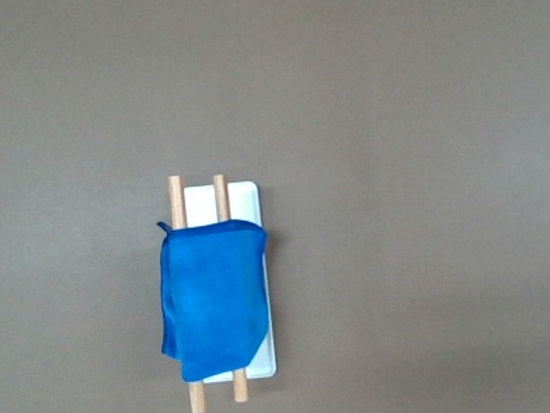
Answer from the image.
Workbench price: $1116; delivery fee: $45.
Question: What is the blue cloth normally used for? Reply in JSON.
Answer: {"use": "wiping or drying things"}

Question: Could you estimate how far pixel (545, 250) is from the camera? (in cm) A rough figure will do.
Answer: about 65cm

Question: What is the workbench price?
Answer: $1116

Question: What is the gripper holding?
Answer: Nothing; no gripper in view

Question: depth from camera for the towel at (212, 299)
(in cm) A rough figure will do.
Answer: about 55cm

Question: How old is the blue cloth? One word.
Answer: Unknown

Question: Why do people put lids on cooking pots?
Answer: A lid keeps heat and steam in, so food cooks faster.

